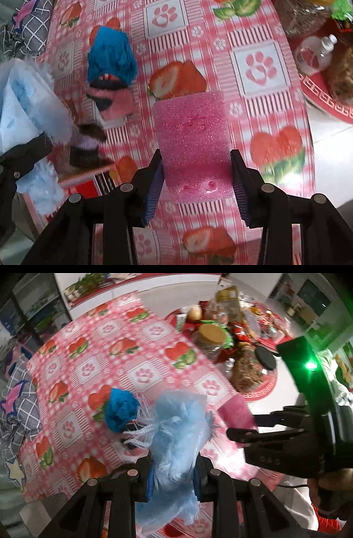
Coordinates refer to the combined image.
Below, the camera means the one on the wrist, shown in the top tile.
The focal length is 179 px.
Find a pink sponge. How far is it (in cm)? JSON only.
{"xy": [192, 138], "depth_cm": 10.3}
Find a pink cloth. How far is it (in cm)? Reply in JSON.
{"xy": [115, 100], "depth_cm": 22.2}
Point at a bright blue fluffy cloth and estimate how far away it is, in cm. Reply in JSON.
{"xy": [111, 54], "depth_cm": 22.9}
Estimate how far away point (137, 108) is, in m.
0.258
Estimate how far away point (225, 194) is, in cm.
10.6
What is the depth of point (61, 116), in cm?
8.0
